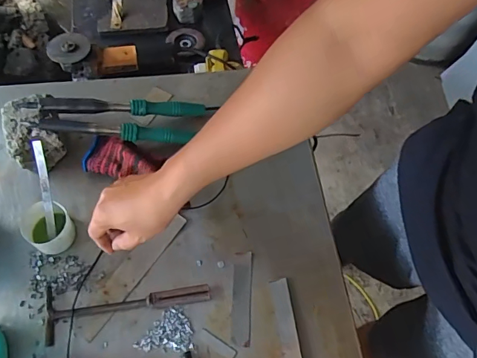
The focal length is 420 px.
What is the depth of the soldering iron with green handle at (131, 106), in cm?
68.4
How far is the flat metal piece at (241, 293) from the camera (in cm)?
58.2
